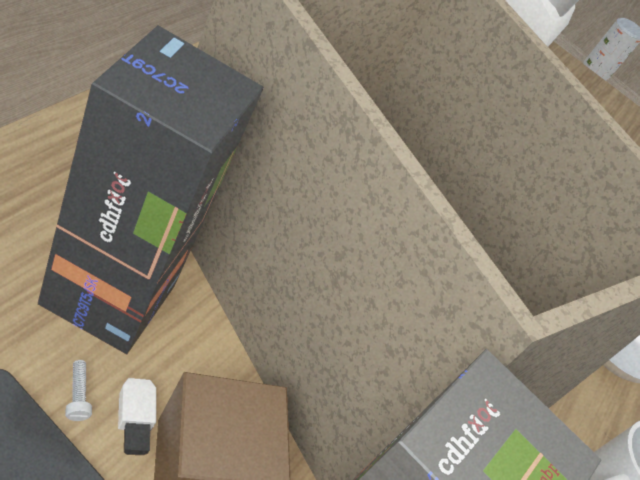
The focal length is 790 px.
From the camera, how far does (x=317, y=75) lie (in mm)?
444

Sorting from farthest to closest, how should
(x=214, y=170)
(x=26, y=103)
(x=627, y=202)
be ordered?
1. (x=26, y=103)
2. (x=627, y=202)
3. (x=214, y=170)

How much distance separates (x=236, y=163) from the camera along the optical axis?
1.733 ft

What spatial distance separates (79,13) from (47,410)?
182.9cm

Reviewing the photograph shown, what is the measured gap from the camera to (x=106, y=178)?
426 mm

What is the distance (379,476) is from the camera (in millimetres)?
324

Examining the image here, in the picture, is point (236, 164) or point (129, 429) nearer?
point (129, 429)

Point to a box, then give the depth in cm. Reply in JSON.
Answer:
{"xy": [142, 183], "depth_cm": 41.9}

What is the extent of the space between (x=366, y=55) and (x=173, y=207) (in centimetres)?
27.0

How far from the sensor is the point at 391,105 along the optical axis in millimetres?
673

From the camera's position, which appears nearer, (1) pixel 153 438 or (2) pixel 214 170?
(2) pixel 214 170

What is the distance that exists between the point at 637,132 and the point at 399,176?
0.72m

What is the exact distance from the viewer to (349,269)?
17.85 inches

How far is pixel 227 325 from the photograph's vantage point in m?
0.57

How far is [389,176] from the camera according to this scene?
0.41 meters

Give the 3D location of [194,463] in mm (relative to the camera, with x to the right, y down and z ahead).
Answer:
(-68, 121, 426)

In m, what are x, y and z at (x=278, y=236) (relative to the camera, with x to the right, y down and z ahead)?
(-0.026, -0.002, 0.505)

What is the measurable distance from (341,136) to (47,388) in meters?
0.24
